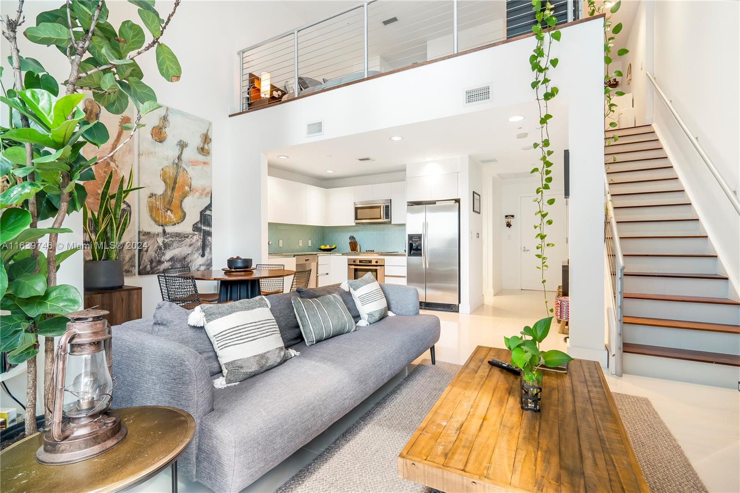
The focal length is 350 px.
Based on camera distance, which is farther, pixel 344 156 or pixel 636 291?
pixel 344 156

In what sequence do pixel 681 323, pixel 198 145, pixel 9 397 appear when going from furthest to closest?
1. pixel 198 145
2. pixel 681 323
3. pixel 9 397

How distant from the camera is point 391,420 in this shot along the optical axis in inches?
85.6

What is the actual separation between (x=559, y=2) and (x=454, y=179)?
2530mm

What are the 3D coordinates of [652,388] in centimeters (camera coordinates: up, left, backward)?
(-108, -215, -268)

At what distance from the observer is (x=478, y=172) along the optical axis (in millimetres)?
5934

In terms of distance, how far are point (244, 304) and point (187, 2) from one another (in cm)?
446

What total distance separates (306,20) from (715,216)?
6758 mm

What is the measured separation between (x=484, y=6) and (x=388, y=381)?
20.0 feet

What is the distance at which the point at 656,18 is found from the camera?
5.64 m

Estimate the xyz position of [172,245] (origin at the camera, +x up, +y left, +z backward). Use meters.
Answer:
(0.01, 2.39, -4.27)

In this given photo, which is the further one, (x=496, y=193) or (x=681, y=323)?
(x=496, y=193)

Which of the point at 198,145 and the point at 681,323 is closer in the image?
the point at 681,323

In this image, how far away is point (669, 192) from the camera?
4238mm

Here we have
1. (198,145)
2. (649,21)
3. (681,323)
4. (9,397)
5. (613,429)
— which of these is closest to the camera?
(613,429)

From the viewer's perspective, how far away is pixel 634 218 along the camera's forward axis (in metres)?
4.16

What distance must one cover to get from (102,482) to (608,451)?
1.49 meters

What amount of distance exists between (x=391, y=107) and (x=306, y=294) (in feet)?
7.86

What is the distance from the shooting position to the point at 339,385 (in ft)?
6.05

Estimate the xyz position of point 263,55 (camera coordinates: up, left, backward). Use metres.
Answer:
(2.89, 1.61, -5.34)

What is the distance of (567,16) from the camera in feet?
11.0

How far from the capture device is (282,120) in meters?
4.75

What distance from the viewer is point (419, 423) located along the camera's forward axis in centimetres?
217
